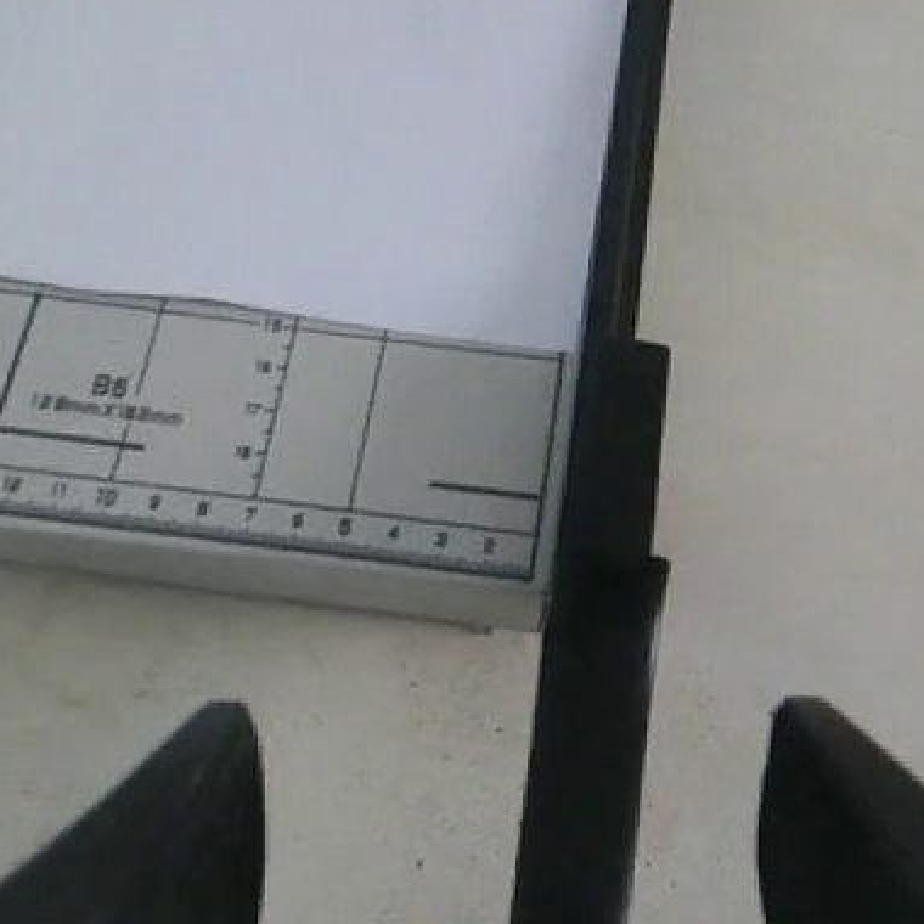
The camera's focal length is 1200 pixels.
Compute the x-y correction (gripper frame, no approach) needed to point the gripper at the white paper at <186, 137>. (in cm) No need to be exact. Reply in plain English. The sideways and vertical offset from the gripper's axis to the white paper at <186, 137> is 8 cm to the left and 5 cm up.
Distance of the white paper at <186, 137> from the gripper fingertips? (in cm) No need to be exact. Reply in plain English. The distance from the fingertips to the white paper at <186, 137> is 21 cm.
